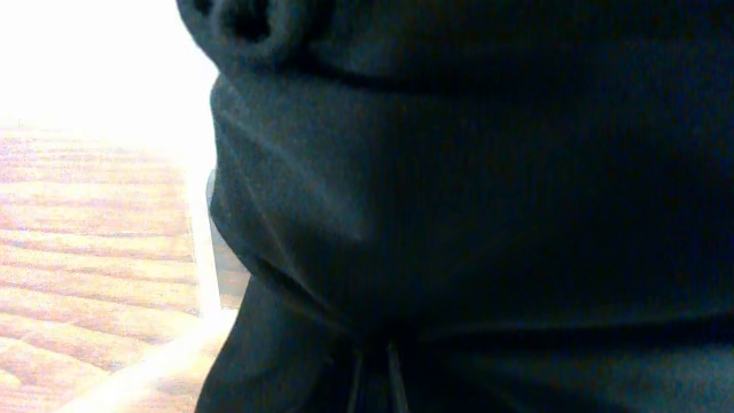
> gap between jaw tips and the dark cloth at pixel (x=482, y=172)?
6.7 centimeters.
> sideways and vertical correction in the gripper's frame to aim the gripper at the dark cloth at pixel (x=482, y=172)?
Right 3.9 centimeters, then up 2.8 centimeters.
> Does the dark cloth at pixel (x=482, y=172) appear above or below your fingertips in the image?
Above.
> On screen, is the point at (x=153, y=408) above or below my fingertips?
Below.
